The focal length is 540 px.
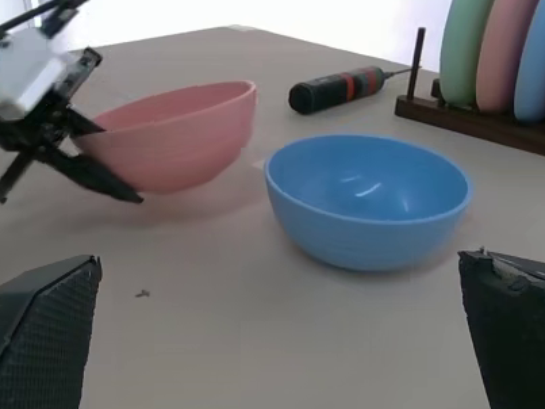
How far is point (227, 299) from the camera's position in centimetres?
31.1

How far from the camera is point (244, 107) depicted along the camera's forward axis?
368mm

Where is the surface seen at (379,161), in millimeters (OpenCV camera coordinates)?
(77, -31, 397)

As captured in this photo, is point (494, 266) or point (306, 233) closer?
point (494, 266)

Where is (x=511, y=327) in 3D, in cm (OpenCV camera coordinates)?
(3.6, 1.9, 8.4)

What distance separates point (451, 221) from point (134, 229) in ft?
0.680

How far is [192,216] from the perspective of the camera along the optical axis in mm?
389

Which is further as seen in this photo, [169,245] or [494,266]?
[169,245]

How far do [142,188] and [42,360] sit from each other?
1.002ft

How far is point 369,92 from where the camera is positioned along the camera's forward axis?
644mm

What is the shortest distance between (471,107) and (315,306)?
36.7 centimetres

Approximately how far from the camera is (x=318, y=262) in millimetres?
348

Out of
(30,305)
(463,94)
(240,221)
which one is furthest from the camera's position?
(463,94)

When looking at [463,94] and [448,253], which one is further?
[463,94]

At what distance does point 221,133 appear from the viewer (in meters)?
0.357

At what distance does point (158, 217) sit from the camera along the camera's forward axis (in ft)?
1.263

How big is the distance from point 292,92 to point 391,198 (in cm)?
23.5

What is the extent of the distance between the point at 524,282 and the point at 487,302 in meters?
0.011

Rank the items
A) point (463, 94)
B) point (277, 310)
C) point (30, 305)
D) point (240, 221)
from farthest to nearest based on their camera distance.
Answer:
1. point (463, 94)
2. point (240, 221)
3. point (277, 310)
4. point (30, 305)

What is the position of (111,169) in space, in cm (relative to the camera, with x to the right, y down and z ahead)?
(-10.9, -2.3, 35.6)

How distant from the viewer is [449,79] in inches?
21.39

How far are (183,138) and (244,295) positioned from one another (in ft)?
0.356

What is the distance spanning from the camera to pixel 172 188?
373 millimetres
